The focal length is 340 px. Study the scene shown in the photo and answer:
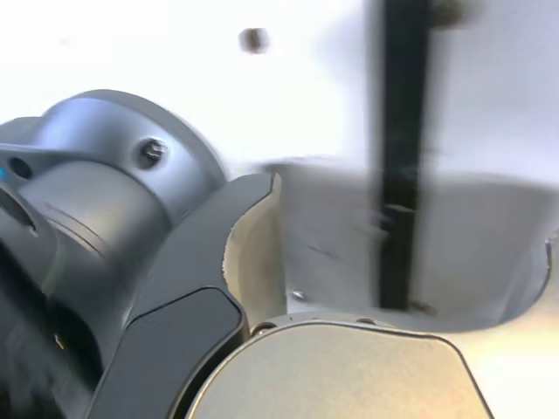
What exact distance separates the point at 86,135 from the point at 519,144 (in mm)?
167

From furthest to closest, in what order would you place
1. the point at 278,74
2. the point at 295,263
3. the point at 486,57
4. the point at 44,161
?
the point at 295,263 > the point at 44,161 > the point at 278,74 > the point at 486,57

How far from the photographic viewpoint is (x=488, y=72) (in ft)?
0.35

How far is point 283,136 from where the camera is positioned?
0.458 feet

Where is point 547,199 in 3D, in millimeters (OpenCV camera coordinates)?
(102, -4, 127)

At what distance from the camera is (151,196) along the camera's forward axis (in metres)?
0.15

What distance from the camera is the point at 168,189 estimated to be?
0.488ft

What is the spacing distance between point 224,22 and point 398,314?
163 mm

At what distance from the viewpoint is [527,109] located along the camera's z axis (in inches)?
4.37

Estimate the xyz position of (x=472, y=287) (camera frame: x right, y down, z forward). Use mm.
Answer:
(93, 37, 161)

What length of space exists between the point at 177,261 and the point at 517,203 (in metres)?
0.13

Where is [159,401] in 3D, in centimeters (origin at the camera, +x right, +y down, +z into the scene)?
(-2.0, 3.2, 5.7)

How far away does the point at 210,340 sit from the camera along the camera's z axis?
64mm

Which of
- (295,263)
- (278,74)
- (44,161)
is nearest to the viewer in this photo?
(278,74)

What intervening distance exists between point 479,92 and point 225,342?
111mm

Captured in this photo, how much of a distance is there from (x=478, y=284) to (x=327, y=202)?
0.267 ft

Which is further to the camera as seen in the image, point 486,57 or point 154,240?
point 154,240

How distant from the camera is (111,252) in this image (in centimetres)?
12.9

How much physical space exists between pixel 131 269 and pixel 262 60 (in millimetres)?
96

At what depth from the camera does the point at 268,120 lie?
5.41 inches

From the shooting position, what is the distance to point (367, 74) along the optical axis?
11.8 centimetres

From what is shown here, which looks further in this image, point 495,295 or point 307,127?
point 495,295

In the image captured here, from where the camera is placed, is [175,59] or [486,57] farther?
[175,59]
